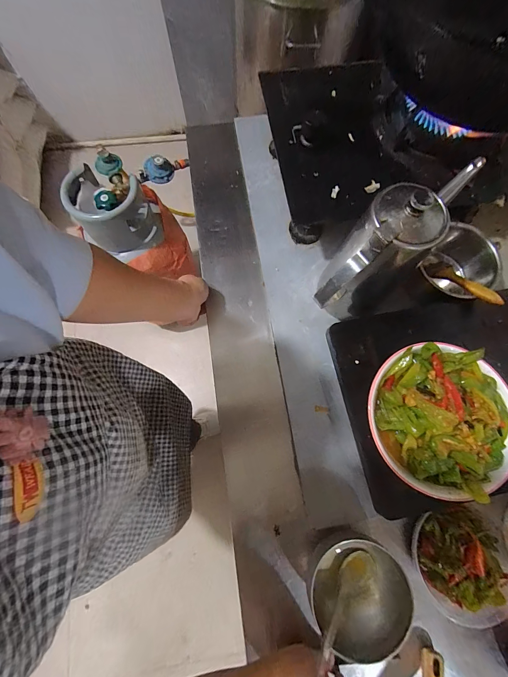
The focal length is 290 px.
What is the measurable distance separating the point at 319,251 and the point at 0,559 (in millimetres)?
546

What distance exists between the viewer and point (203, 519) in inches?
45.30

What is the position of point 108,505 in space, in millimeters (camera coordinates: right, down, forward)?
(-173, 199, 348)

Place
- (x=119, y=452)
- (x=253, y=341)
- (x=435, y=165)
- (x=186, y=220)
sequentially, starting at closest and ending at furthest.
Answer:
(x=119, y=452), (x=435, y=165), (x=253, y=341), (x=186, y=220)

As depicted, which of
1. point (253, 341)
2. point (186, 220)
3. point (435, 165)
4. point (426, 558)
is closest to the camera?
point (426, 558)

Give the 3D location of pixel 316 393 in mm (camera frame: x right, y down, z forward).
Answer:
(103, 92, 484)

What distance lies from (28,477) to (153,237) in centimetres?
78.6

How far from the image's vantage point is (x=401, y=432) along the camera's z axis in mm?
383

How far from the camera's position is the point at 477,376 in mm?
392

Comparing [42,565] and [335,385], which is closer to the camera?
[42,565]

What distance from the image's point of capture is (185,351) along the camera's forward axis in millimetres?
1294

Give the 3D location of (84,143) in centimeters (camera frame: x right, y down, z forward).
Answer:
(-90.6, -104.3, 156.0)

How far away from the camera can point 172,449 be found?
66.8cm

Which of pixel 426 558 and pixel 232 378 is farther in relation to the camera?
pixel 232 378

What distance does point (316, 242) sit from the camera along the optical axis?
1.799ft

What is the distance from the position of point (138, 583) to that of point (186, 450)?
0.733m

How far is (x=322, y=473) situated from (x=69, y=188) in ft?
2.933

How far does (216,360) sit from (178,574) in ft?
2.778

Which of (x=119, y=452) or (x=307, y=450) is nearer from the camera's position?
(x=119, y=452)

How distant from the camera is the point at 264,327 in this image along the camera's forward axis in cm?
75.2

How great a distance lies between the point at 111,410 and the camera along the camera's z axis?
0.362 metres

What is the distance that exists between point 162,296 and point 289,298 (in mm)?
222

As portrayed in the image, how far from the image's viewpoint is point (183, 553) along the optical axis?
3.604 ft
